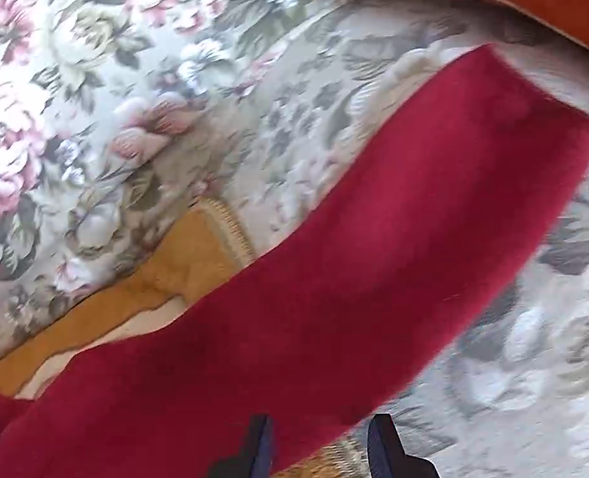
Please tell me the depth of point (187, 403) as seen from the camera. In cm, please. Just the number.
17.6
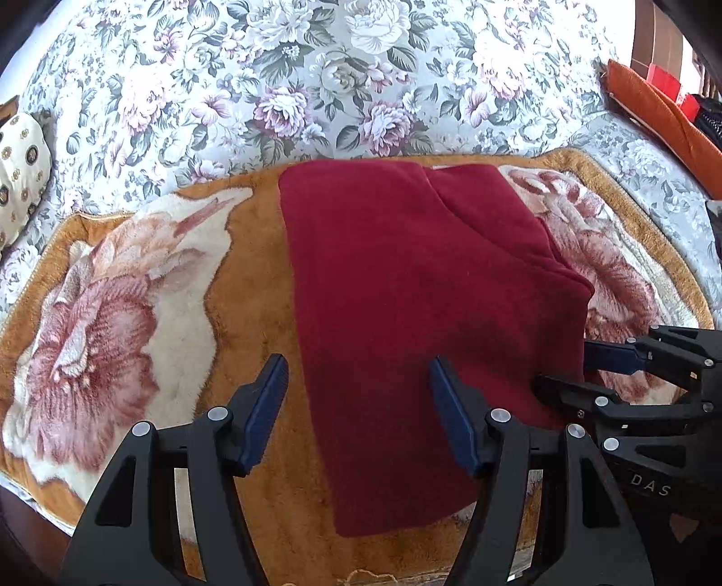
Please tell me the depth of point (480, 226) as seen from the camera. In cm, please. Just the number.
16.6
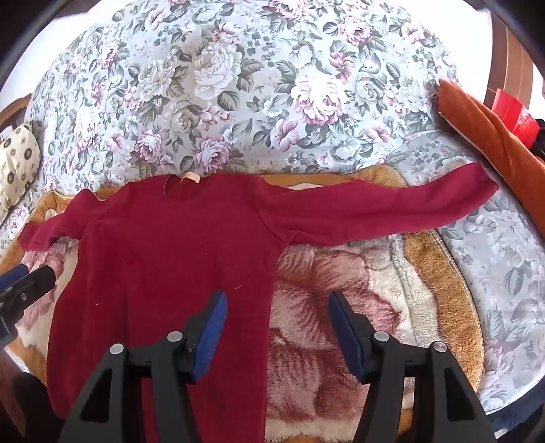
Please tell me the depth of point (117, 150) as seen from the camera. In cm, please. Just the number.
36.7
